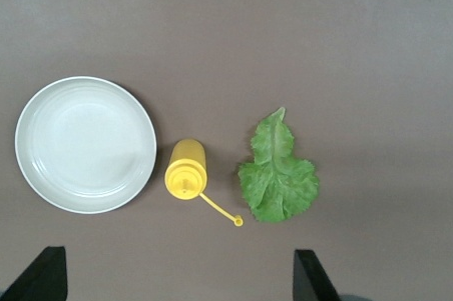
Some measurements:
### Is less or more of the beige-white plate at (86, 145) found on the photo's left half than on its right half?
more

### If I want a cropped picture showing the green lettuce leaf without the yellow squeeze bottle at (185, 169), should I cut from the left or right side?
left

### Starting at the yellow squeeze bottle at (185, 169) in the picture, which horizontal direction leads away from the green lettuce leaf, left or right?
left

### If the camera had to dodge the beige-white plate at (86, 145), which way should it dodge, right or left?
right

